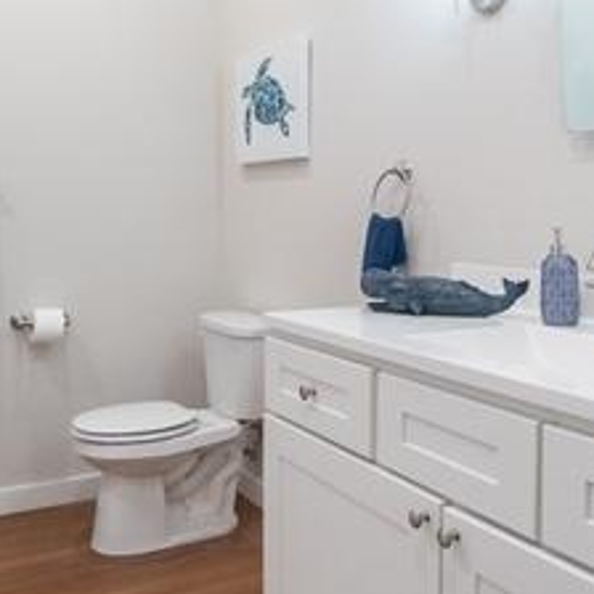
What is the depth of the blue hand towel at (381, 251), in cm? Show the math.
Edge pixels: (382, 213), (382, 274)
Actual size ~ 15.7 cm
Size in pixels = 274 - 213 = 61 px
Focal length ~ 810 px
Distance from the camera = focal length * actual size / size in pixels = 810 * 15.7 / 61 = 208.5 cm
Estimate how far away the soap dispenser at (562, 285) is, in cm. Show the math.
Edge pixels: (559, 229), (558, 329)
Actual size ~ 19.1 cm
Size in pixels = sqrt((559 - 558)**2 + (329 - 229)**2) = 100 px
Distance from the camera = focal length * actual size / size in pixels = 810 * 19.1 / 100 = 154.7 cm
